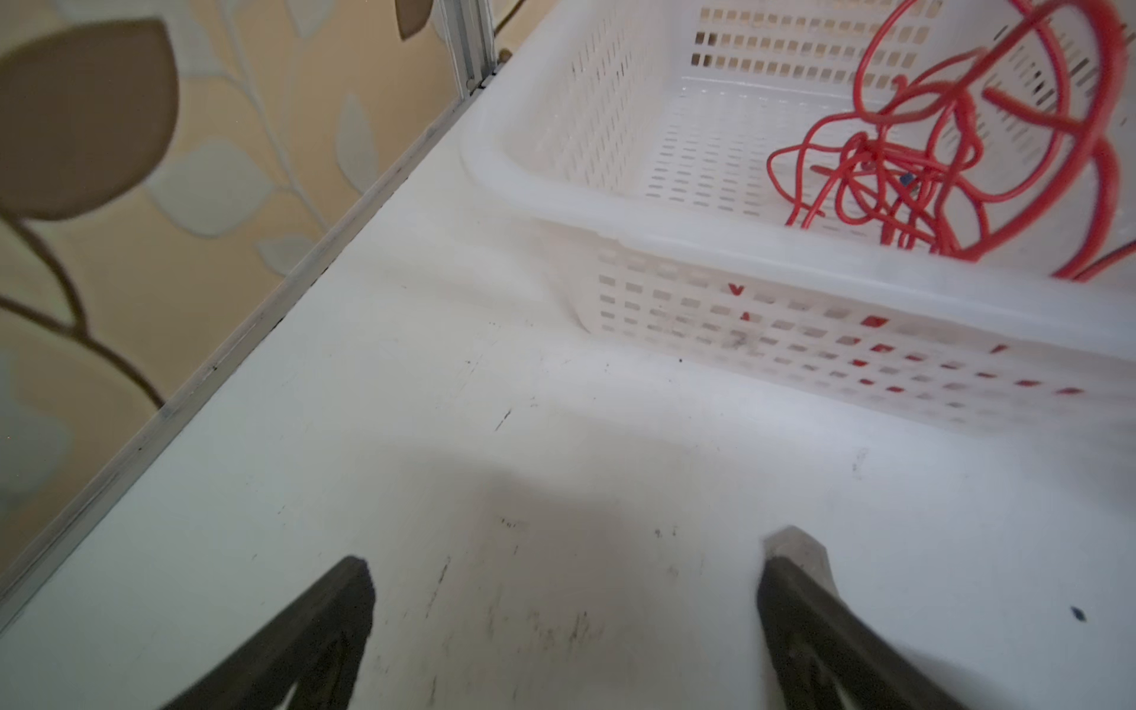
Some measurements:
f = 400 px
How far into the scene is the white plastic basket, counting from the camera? Around 28.5 cm.
